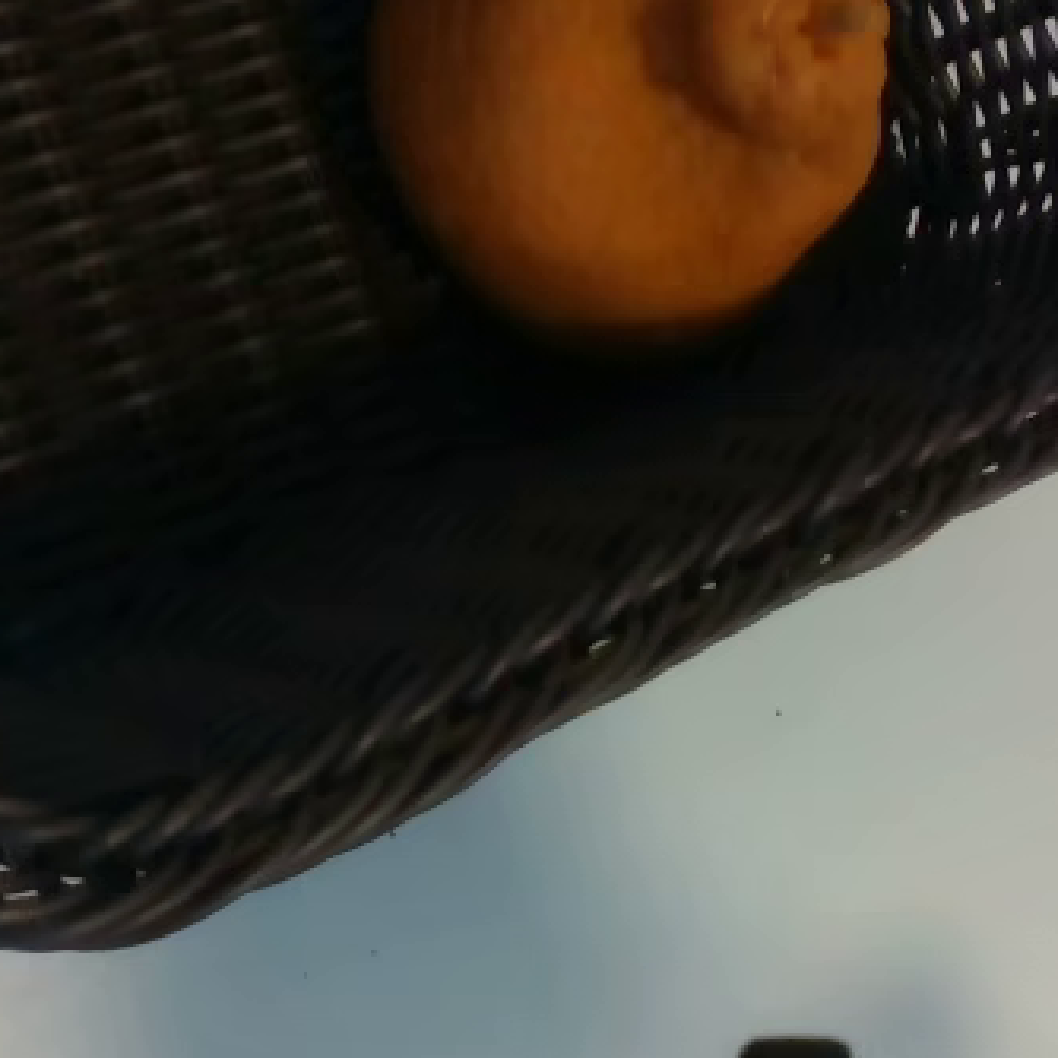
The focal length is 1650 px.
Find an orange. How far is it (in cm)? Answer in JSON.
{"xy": [625, 71], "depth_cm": 22.7}
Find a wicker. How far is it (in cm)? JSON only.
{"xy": [125, 543], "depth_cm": 23.7}
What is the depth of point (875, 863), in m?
0.319
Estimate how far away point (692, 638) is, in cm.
20.7
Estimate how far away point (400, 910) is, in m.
0.266
